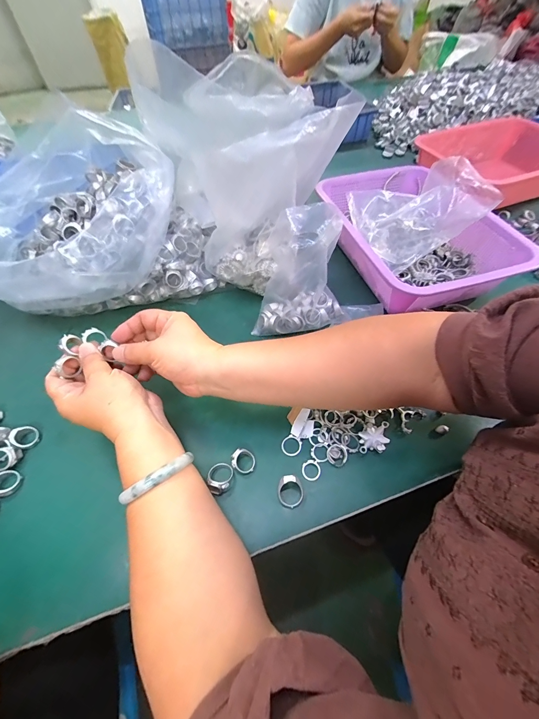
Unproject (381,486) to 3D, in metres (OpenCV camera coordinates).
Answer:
(0.115, 0.130, 0.303)

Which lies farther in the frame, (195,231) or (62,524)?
(195,231)

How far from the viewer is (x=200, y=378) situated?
0.273 m

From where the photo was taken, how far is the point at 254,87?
436 millimetres

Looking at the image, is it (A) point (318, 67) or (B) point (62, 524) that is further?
(A) point (318, 67)

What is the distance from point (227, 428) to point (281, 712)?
0.713 ft

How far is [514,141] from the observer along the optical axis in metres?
0.720

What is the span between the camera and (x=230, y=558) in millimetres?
234

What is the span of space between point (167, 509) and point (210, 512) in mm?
38

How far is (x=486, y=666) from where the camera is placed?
16.0 centimetres

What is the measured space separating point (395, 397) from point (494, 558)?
128 mm

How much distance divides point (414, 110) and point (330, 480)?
0.943 metres

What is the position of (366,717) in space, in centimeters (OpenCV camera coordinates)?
(5.4, 20.1, 16.6)

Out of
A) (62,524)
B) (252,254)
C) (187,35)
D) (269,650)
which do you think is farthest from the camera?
(187,35)

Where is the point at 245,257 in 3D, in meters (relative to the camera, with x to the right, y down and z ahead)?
(-0.035, -0.148, 0.429)

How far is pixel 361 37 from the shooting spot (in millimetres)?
967

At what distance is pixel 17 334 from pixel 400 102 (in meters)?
1.054

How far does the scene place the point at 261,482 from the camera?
0.307 m

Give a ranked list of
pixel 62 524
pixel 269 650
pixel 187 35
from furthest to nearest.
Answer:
pixel 187 35 → pixel 62 524 → pixel 269 650

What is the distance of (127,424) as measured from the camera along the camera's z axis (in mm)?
255

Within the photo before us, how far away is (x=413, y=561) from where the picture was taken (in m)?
0.257

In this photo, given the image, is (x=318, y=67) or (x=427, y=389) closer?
(x=427, y=389)

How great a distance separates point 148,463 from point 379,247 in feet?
1.388
